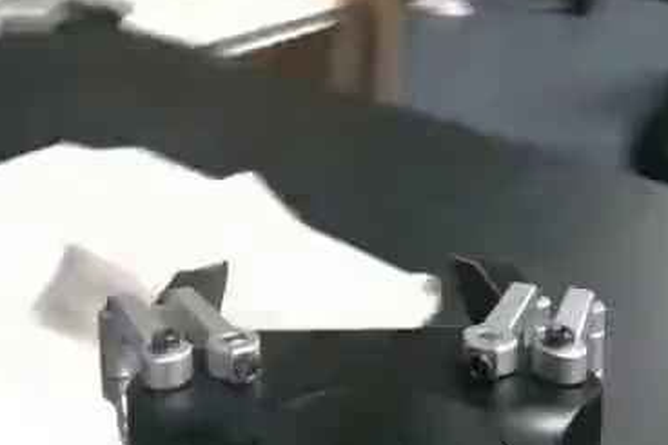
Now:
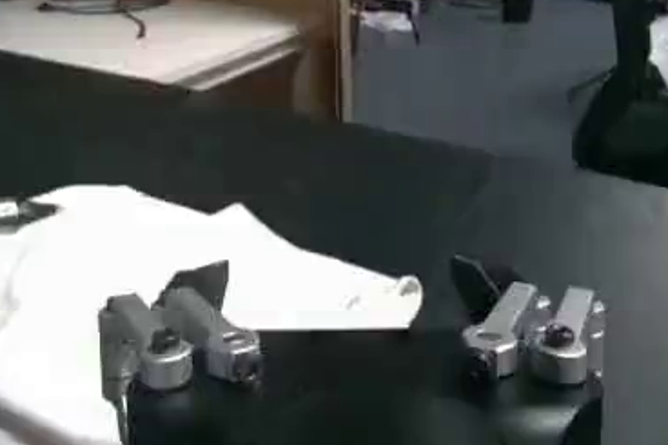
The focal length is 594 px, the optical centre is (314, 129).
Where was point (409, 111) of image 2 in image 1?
[457, 98]
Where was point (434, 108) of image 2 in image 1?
[484, 97]
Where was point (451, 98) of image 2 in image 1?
[502, 89]
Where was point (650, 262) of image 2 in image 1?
out of view
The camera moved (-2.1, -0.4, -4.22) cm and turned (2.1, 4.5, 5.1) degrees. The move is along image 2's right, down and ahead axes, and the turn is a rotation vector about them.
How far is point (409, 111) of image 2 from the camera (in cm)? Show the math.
In image 1: (457, 98)
Lens distortion: small
Without the rotation = (457, 98) rotated by (-2.1, -4.5, -5.1) degrees = (406, 110)
Shift in x = 406 - 409 = -3 px, too small to triangulate
Depth: about 313.5 cm
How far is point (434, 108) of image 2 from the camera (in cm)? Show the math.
In image 1: (484, 97)
Lens distortion: small
Without the rotation = (484, 97) rotated by (-2.1, -4.5, -5.1) degrees = (432, 107)
Shift in x = 432 - 434 = -2 px, too small to triangulate
Depth: about 319.7 cm
